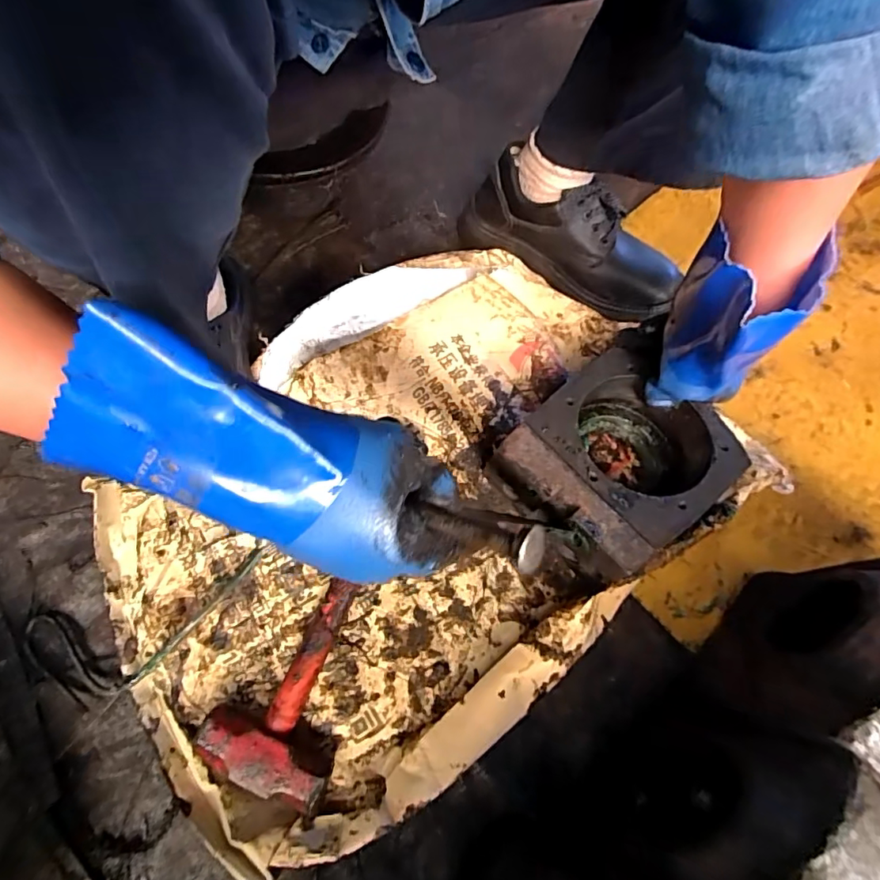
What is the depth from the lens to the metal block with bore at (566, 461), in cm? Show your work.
Opposite edges: (580, 566), (731, 429)
Real size parallel to the image plane: about 19.0 cm
Size in the image = sqrt((731 - 580)^2 + (566 - 429)^2) = 204 px
Focal length: about 500 px
Depth = focal length * real size / size in the image = 500 * 19.0 / 204 = 46.6 cm
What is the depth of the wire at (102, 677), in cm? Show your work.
Opposite edges: (26, 626), (262, 556)
Real size parallel to the image plane: about 22.0 cm
Size in the image = sqrt((262 - 26)^2 + (626 - 556)^2) = 246 px
Depth = focal length * real size / size in the image = 500 * 22.0 / 246 = 44.7 cm
